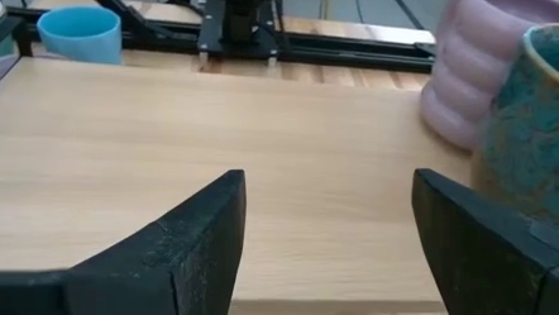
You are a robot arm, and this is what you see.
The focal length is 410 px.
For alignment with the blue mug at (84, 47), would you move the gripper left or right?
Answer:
left
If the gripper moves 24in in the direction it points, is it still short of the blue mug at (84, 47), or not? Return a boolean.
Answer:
false
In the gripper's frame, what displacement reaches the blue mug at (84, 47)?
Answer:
9.7in left / 1.4in down / 13.9in forward
